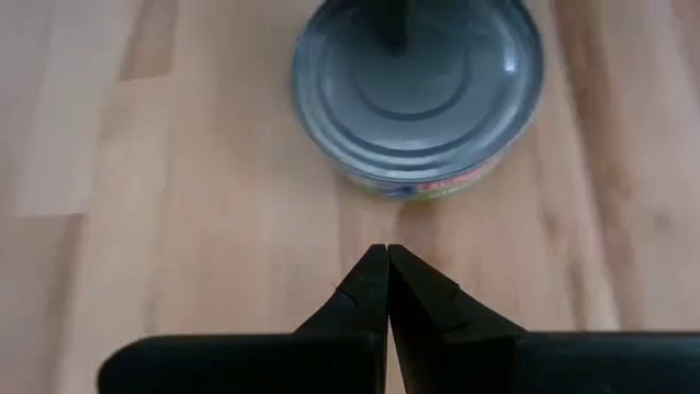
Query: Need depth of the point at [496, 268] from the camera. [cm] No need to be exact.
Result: I'd say 13 centimeters.
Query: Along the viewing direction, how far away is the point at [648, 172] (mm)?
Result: Estimated at 128 millimeters.
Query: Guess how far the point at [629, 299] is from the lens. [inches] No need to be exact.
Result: The camera is 5 inches from the point at [629, 299].
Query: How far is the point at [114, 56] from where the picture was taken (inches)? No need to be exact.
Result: Its depth is about 8 inches.
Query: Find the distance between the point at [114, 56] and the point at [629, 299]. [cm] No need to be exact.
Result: Close to 26 centimeters.
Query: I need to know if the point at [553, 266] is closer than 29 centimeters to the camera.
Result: Yes.
